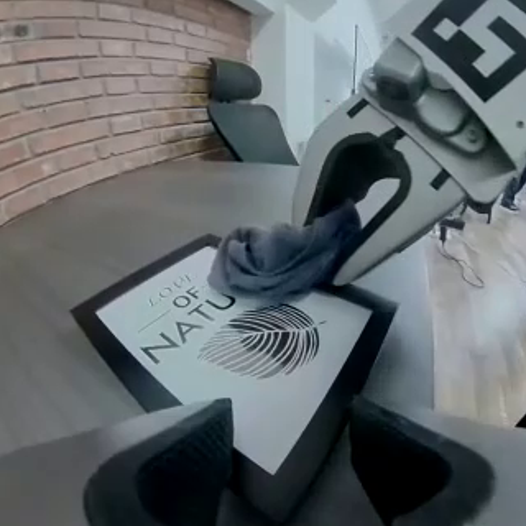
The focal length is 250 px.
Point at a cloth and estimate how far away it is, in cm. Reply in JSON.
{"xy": [275, 258], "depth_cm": 14.4}
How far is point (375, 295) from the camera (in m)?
0.187
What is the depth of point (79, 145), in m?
0.497
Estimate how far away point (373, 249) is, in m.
0.145
